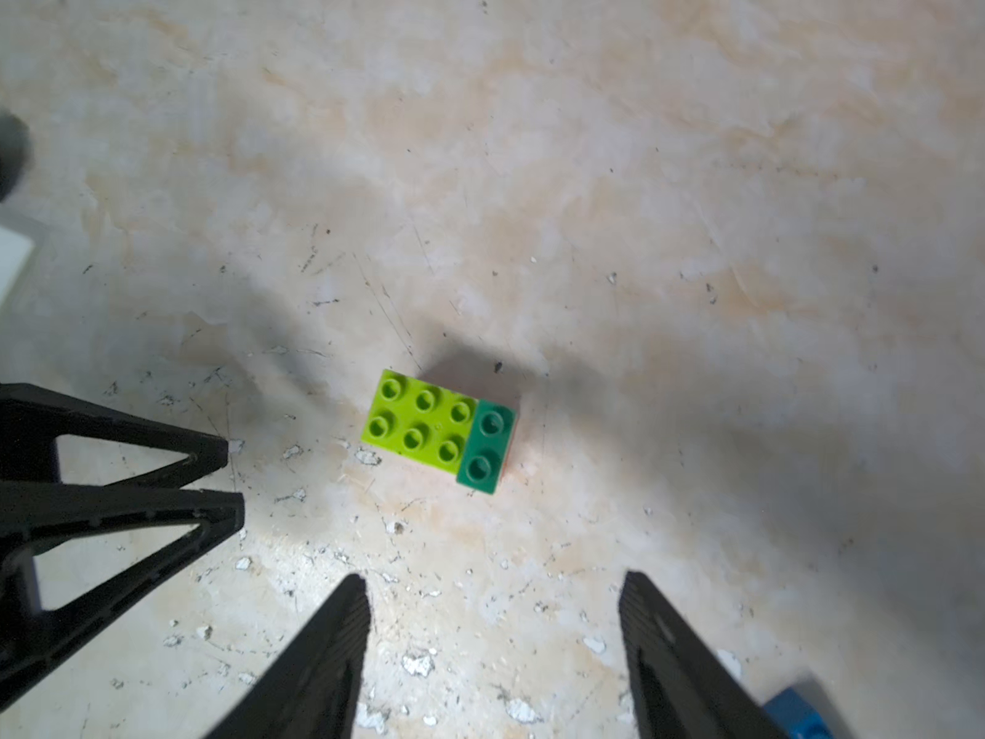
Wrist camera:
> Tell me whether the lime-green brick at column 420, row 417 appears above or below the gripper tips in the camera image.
Above
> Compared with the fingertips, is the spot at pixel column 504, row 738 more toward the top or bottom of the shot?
Bottom
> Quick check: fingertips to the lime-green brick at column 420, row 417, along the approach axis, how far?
8.4 cm
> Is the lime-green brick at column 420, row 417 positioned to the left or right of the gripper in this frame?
Left
